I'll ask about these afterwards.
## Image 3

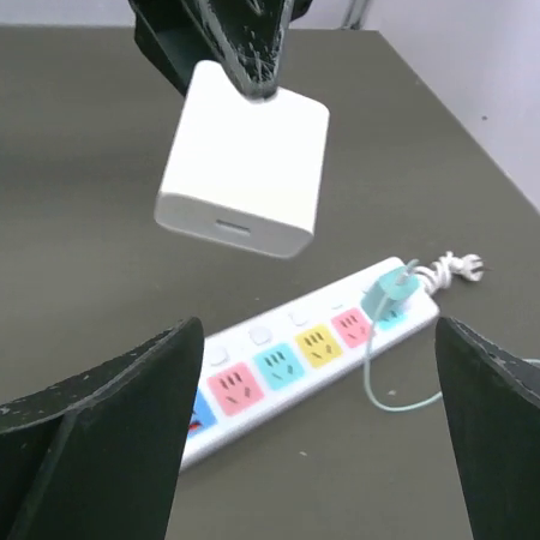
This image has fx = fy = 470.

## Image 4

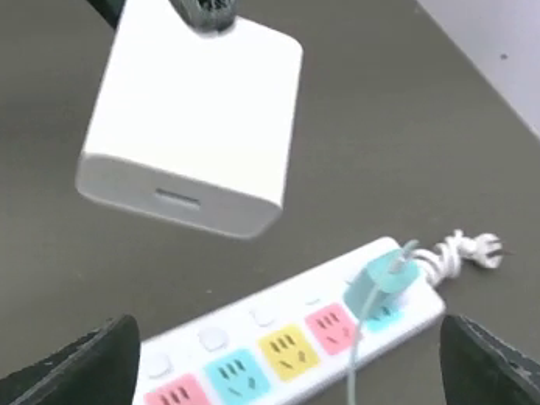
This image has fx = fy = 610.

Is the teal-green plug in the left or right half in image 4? right
